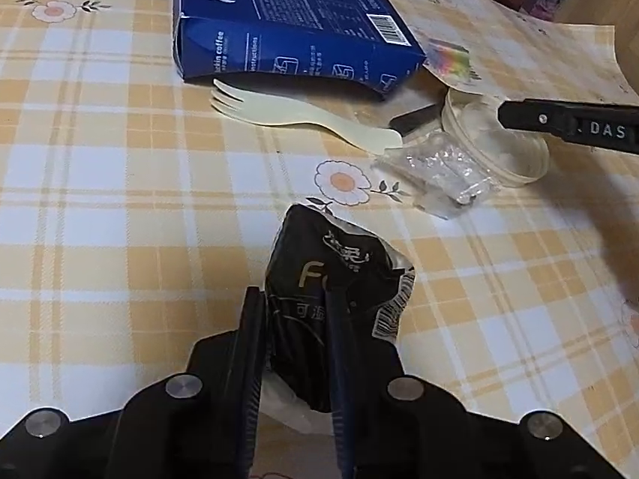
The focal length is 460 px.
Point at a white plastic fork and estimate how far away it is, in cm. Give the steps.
Pixel: (247, 106)
Edge pixels: (211, 96), (402, 143)
Size in pixels = √((402 - 211)² + (143 - 96)²) = 197 px
Actual size ≈ 11.5 cm
Depth = focal length × actual size / size in pixels = 460 × 11.5 / 197 = 26.9 cm
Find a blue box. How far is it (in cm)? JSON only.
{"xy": [247, 12], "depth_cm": 24.1}
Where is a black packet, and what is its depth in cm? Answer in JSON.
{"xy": [317, 252], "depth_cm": 13.2}
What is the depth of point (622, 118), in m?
0.18
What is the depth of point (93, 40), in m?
0.25
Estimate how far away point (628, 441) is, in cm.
17.3
